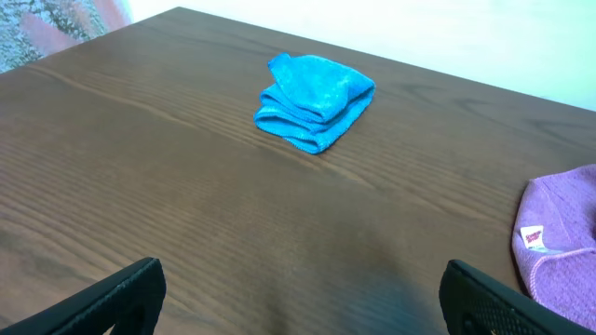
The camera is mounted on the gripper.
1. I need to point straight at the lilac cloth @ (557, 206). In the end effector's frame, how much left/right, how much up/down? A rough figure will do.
277mm to the right and 106mm down
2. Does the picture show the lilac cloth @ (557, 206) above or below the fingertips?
above
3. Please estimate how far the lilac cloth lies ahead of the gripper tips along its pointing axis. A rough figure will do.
approximately 201mm
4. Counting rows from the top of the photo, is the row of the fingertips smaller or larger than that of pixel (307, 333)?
smaller
